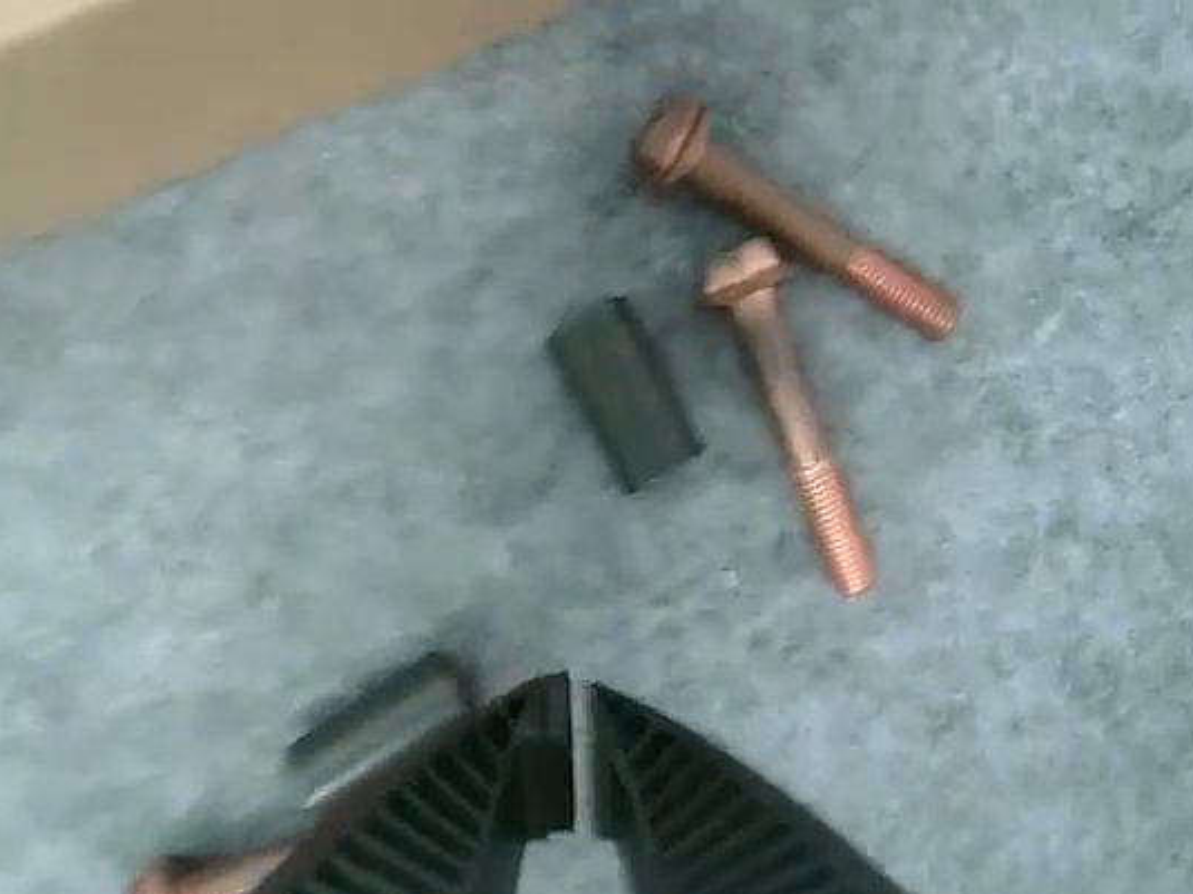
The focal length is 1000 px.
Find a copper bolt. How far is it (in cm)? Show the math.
Location: (676, 154)
Edges: (650, 123), (932, 337)
Size in pixels = √((932 - 650)² + (337 - 123)²) = 354 px
True size ≈ 7.2 cm
Distance from the camera = focal length × true size / size in pixels = 1000 × 7.2 / 354 = 20.3 cm
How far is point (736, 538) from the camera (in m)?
0.212
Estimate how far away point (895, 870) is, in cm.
22.5
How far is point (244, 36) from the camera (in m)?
0.152
